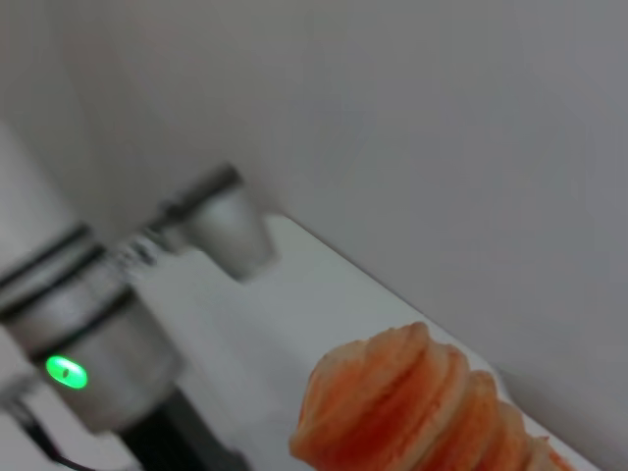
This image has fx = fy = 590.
Which of these is closer to the viewer: the spot at (69, 74) or the spot at (335, 103)?
[A] the spot at (69, 74) [B] the spot at (335, 103)
B
How far off is the spot at (287, 405) from whoever took this picture?
[A] 1016 millimeters [B] 1893 millimeters [C] 293 millimeters [D] 545 millimeters
D
For this image, determine the depth of the spot at (166, 146).
[A] 499 millimeters [B] 1041 millimeters [C] 239 millimeters [D] 115 millimeters
B
What depth would a depth sensor at the camera report for the spot at (546, 283)?
[A] 1075 millimeters [B] 723 millimeters [C] 486 millimeters [D] 327 millimeters
C
Give me the direct distance from the spot at (114, 88) to the spot at (287, 405).
[A] 551 millimeters [B] 802 millimeters [C] 379 millimeters
B
Check whether the distance from the camera to the spot at (507, 340) is below 300 millimeters.
[A] No [B] Yes
A
How far is the spot at (335, 103) away from the spot at (546, 283)?
[A] 139 millimeters [B] 269 millimeters
B
please estimate depth for the spot at (114, 88)
[A] 2627 millimeters [B] 1716 millimeters [C] 1121 millimeters
C
